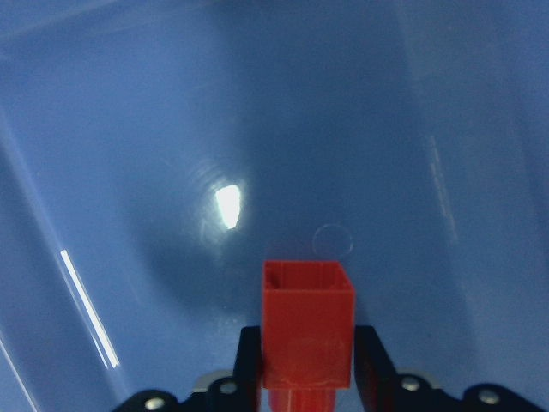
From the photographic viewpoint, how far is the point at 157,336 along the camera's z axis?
164 mm

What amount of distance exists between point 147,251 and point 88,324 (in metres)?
0.039

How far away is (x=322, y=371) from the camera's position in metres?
0.130

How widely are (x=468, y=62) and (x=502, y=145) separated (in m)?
0.034

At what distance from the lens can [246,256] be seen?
15.9 centimetres

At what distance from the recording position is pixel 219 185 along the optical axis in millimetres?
154

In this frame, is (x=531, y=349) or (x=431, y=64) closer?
(x=431, y=64)

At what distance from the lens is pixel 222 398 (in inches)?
4.20

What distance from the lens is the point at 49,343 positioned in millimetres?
147

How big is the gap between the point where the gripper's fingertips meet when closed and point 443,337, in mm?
58

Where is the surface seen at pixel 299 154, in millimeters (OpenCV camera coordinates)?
(9, -20, 152)

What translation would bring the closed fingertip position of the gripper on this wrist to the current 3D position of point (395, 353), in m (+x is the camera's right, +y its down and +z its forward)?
(0.037, 0.003, 0.006)

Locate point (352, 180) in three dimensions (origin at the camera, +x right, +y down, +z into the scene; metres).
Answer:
(0.030, -0.010, 0.154)

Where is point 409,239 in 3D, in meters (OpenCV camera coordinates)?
(0.053, 0.013, 0.159)

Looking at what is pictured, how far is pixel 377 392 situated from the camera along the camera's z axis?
116 mm

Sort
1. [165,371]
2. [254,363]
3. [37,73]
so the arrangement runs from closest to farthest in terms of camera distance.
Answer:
[254,363], [37,73], [165,371]

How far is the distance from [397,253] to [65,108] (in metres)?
0.139

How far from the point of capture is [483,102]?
150 millimetres

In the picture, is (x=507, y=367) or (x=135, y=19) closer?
(x=135, y=19)

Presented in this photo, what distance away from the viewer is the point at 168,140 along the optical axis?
0.492 feet

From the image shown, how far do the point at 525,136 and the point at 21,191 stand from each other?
0.193 m

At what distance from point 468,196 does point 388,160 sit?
3.5cm

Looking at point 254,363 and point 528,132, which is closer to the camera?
point 254,363

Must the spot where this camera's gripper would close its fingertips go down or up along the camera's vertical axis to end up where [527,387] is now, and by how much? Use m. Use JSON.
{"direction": "down", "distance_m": 0.021}

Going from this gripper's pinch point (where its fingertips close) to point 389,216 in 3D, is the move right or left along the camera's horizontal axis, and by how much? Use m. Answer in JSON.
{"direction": "right", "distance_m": 0.032}

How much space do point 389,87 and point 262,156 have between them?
0.054m

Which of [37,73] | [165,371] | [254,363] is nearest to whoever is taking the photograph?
[254,363]
